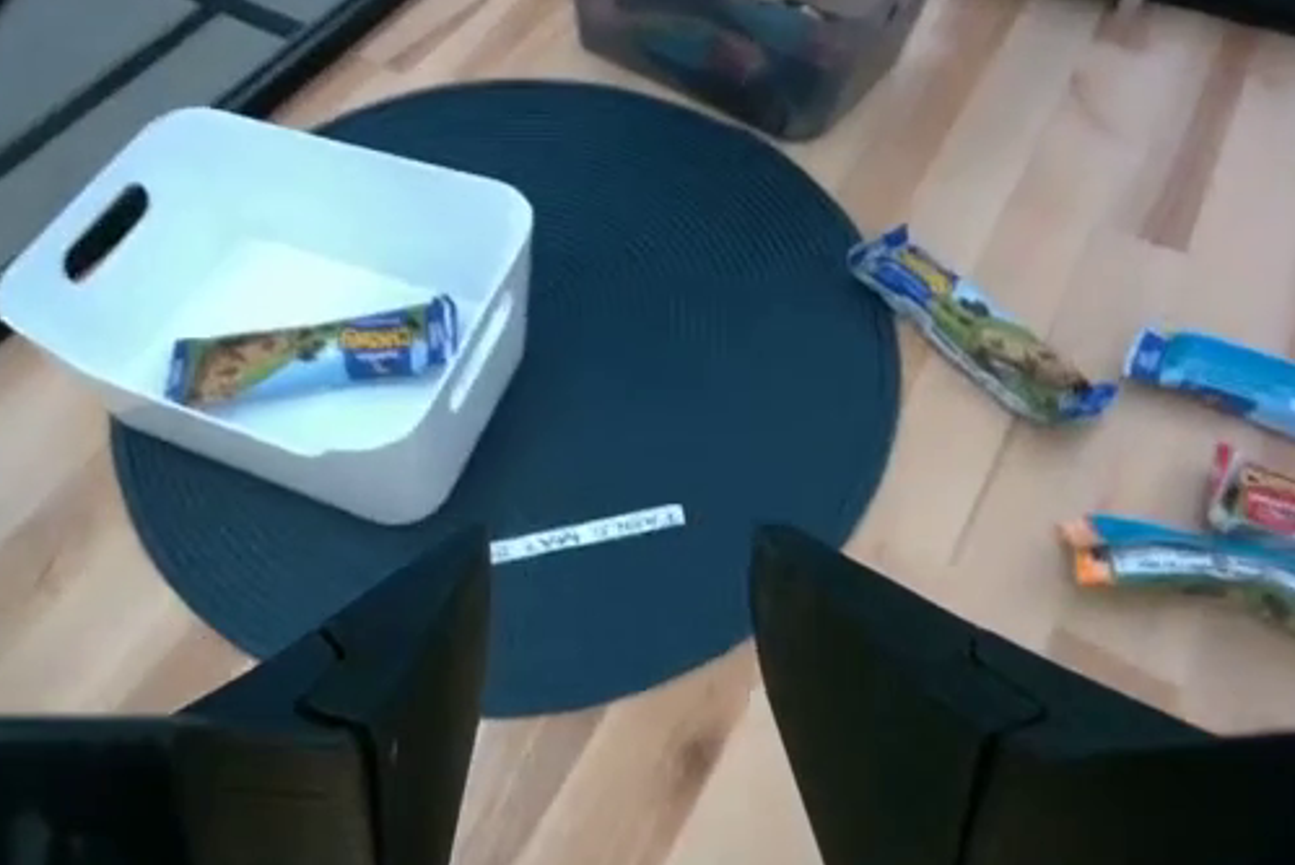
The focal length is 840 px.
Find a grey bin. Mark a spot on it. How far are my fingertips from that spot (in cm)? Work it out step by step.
Where the fingertips would meet: at (626, 566), depth ≈ 11.0 cm
Grey bin: at (777, 45), depth ≈ 44.6 cm
Ahead = object depth − fingertip depth = 44.6 − 11.0 = 33.6 cm
Right of the fingertips ≈ 11.2 cm
Down from the fingertips ≈ -21.8 cm
Straight-line distance = √(ahead² + right² + down²) = √(33.6² + 11.2² + (-21.8)²) = 41.6 cm
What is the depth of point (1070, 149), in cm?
47.2
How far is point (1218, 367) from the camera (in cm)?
37.1
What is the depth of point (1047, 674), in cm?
6.6
